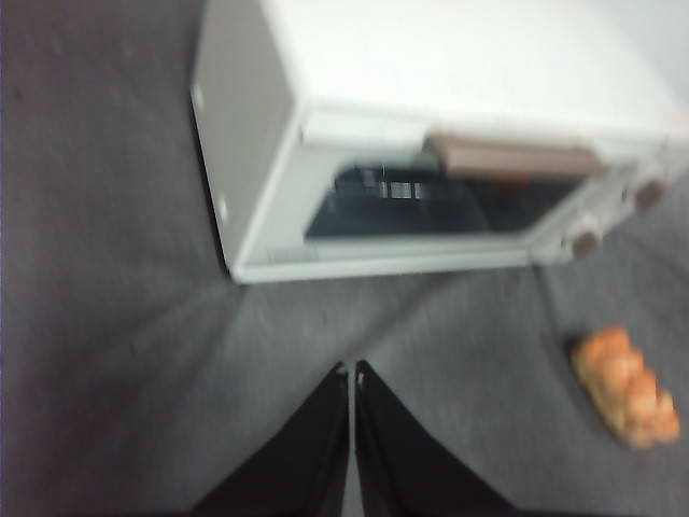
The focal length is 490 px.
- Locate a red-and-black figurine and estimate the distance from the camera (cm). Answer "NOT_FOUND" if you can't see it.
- NOT_FOUND
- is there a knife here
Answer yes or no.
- no
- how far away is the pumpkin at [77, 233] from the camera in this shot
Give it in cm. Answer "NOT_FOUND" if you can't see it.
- NOT_FOUND
